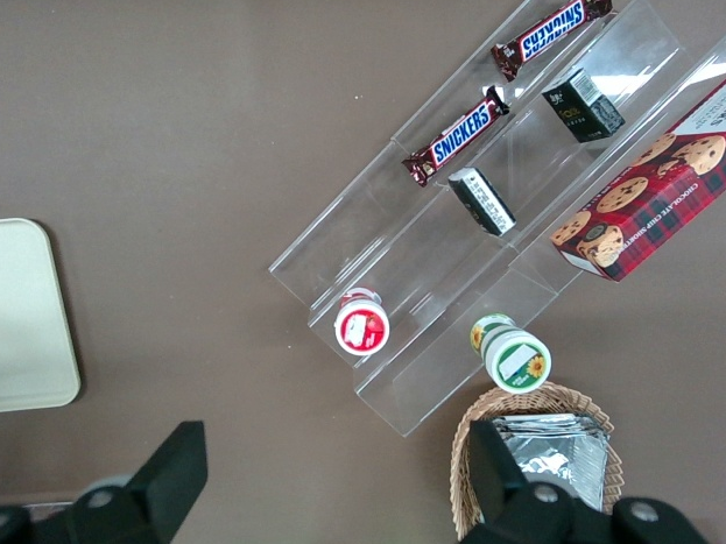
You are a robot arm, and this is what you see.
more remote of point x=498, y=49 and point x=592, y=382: point x=592, y=382
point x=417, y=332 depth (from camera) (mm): 605
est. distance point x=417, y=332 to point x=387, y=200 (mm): 176
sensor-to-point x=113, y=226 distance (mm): 595
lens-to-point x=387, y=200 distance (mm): 594
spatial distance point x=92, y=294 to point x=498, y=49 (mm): 586
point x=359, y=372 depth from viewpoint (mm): 621
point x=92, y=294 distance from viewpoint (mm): 612
